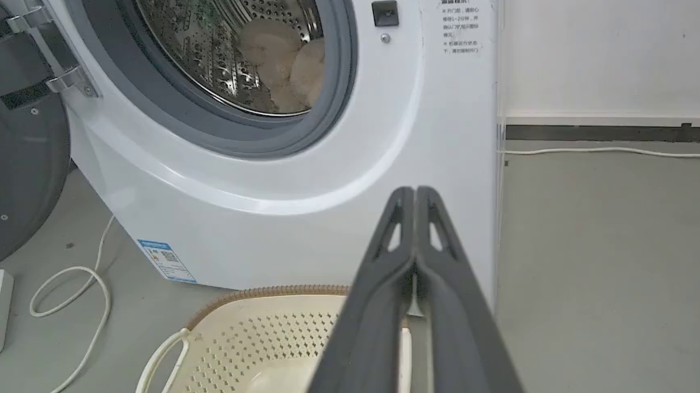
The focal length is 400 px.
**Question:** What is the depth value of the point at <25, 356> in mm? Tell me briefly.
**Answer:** Estimated at 791mm.

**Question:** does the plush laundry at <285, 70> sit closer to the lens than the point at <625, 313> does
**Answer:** No.

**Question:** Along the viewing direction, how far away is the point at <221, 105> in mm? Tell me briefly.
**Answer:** 591mm from the camera.

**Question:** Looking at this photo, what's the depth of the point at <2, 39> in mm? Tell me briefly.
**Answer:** Close to 459mm.

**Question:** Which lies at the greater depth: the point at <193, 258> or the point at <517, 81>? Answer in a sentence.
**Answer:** The more distant is the point at <517, 81>.

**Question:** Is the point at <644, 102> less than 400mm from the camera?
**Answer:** No.

